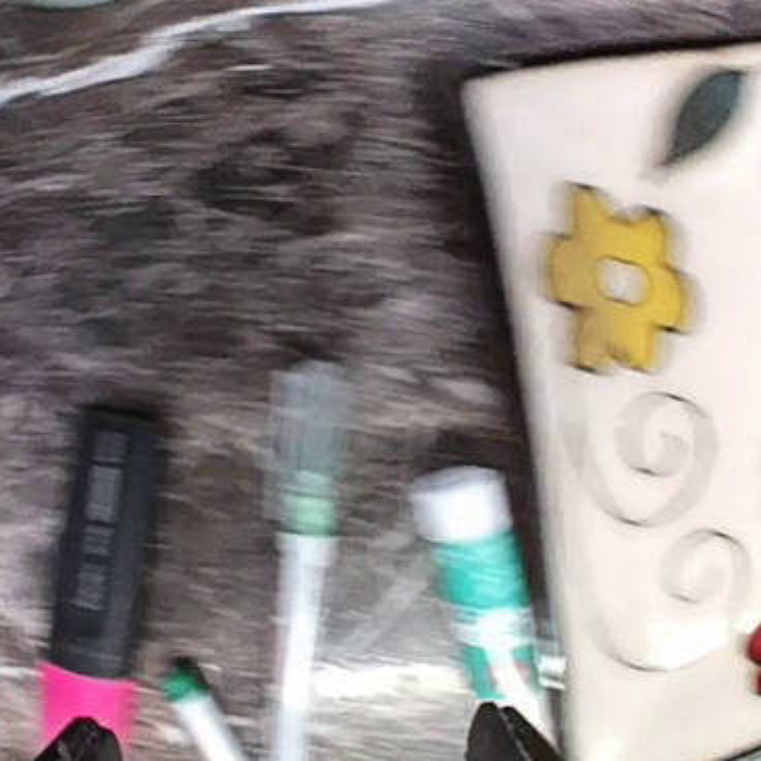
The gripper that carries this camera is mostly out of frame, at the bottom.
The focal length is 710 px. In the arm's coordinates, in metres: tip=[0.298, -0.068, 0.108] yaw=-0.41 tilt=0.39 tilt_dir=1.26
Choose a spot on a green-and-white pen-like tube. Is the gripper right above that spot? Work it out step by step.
Green-and-white pen-like tube: pixel (460, 504)
Going straight down, the gripper lands at: (306, 569)
Error right in the picture ≈ 0.038 m
Error up in the picture ≈ 0.019 m
Picture right, in the arm's axes = (cos(yaw), sin(yaw)) = (cos(-0.41), sin(-0.41)) = (0.917, -0.399)
Picture up, in the arm's axes = (-sin(yaw), cos(yaw)) = (0.399, 0.917)
Move = error right × picture right + error up × picture up = 0.038 × (0.917, -0.399) + 0.019 × (0.399, 0.917) = (0.042, 0.002) m
Target = tip + move = (0.298, -0.068) + (0.042, 0.002) = (0.340, -0.066) m
Distance to move = √(0.042² + 0.002²) = 0.042 m
Lined up (within 0.02 m)? 0.042 ≥ 0.02, so no
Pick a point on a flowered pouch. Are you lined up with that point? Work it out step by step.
Flowered pouch: pixel (728, 223)
Going straight down, the gripper lands at: (306, 569)
Error right in the picture ≈ 0.116 m
Error up in the picture ≈ 0.089 m
Picture right, in the arm's axes = (cos(yaw), sin(yaw)) = (cos(-0.41), sin(-0.41)) = (0.917, -0.399)
Picture up, in the arm's axes = (-sin(yaw), cos(yaw)) = (0.399, 0.917)
Move = error right × picture right + error up × picture up = 0.116 × (0.917, -0.399) + 0.089 × (0.399, 0.917) = (0.142, 0.035) m
Target = tip + move = (0.298, -0.068) + (0.142, 0.035) = (0.440, -0.033) m
Distance to move = √(0.142² + 0.035²) = 0.146 m
Lined up (within 0.02 m)? 0.146 ≥ 0.02, so no
